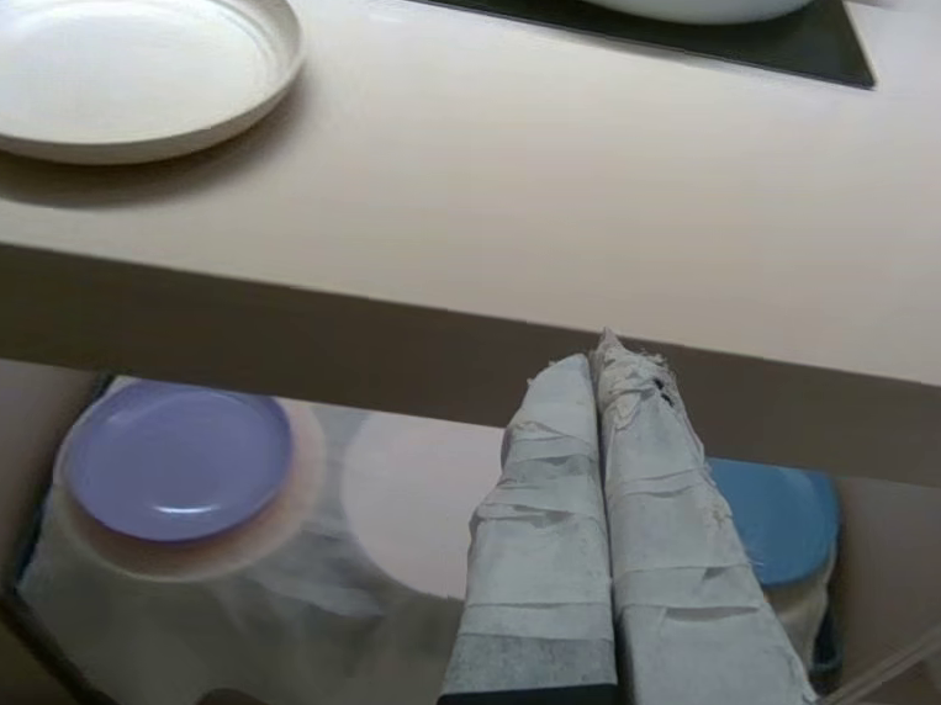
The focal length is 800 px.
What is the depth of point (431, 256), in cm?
37.7
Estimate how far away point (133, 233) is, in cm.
35.4
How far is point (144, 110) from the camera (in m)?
0.404
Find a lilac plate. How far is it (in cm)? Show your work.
Position in the image: (178, 454)
Edge pixels: (67, 450), (286, 477)
Apparent size = √((286 − 67)² + (477 − 450)²) = 221 px
Real size ≈ 19.6 cm
Distance from the camera = focal length × real size / apparent size = 800 × 19.6 / 221 = 71.0 cm
